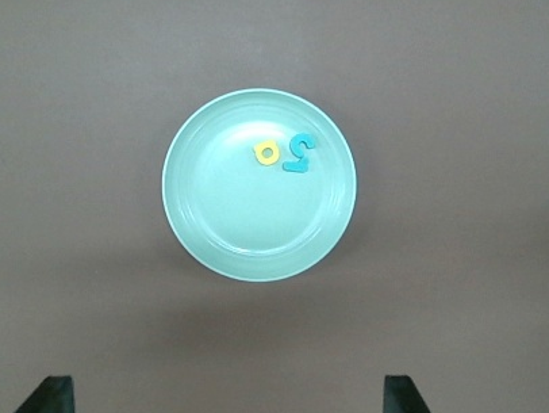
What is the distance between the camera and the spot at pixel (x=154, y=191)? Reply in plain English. Around 0.549 meters.
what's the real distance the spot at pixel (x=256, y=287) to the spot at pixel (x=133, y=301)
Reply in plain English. 0.133 meters
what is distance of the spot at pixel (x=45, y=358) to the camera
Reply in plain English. Maybe 0.562 meters.
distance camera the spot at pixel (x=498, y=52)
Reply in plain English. About 0.563 meters from the camera.
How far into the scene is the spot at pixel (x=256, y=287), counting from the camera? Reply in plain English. It's roughly 0.573 meters from the lens.
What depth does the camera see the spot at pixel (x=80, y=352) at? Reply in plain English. I'd estimate 0.565 meters.
